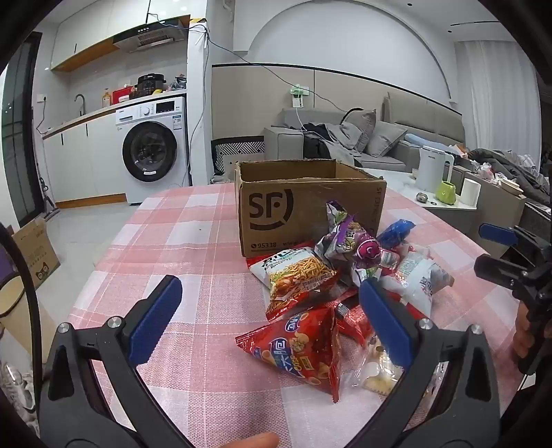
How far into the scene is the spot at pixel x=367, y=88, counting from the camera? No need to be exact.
251 centimeters
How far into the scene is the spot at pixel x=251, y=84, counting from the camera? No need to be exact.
243 centimeters
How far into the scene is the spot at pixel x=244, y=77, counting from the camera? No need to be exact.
238 centimeters
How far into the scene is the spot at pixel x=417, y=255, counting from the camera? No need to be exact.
24 centimeters
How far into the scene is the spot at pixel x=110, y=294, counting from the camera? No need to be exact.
25 centimeters
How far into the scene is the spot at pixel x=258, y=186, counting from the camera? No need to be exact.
29 centimeters
